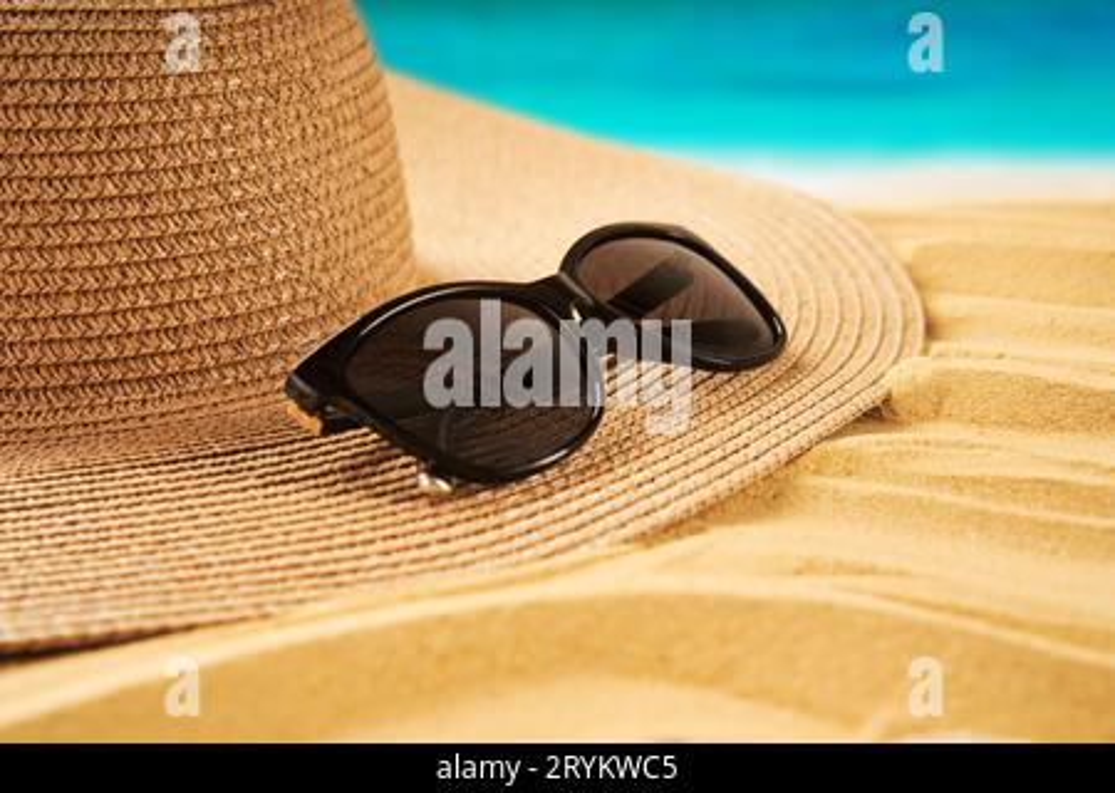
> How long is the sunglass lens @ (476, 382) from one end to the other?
58 millimeters
